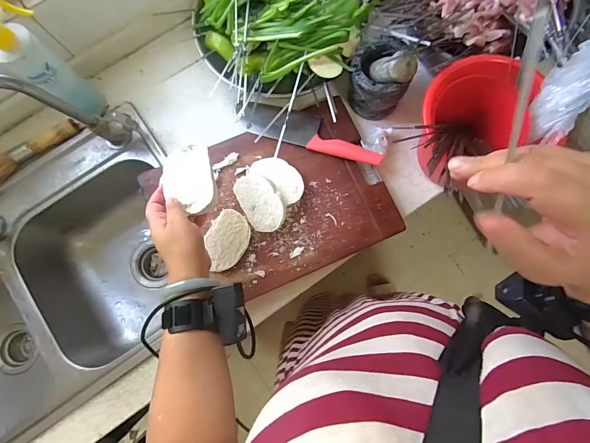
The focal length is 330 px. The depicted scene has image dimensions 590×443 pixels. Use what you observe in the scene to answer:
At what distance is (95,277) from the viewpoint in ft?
2.490

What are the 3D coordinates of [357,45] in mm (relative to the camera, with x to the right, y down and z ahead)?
(106, -296, 554)

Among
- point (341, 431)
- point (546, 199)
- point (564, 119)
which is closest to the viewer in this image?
point (546, 199)

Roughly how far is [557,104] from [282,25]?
1.371ft

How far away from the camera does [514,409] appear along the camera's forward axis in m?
0.225

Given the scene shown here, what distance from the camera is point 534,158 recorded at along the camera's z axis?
198 mm

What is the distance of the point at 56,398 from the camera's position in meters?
0.572

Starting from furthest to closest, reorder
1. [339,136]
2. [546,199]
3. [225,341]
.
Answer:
[339,136], [225,341], [546,199]

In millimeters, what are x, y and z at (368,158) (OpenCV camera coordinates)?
(127, -108, 564)

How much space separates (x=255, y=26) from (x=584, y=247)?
0.543 m

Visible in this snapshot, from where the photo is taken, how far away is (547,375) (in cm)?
25.1

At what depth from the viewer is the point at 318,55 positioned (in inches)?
20.98

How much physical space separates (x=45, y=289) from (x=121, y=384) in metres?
0.230

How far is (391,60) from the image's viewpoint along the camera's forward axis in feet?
1.621

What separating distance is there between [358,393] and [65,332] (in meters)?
0.586

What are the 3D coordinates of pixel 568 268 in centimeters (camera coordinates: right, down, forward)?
(17.1, 2.9, 20.1)

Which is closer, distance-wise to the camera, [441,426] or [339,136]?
[441,426]

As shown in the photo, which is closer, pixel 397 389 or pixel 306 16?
pixel 397 389

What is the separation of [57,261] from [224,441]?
0.515 metres

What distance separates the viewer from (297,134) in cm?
60.8

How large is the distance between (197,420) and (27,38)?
1.872ft

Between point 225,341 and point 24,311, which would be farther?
point 24,311

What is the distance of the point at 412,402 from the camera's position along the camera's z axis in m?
0.272
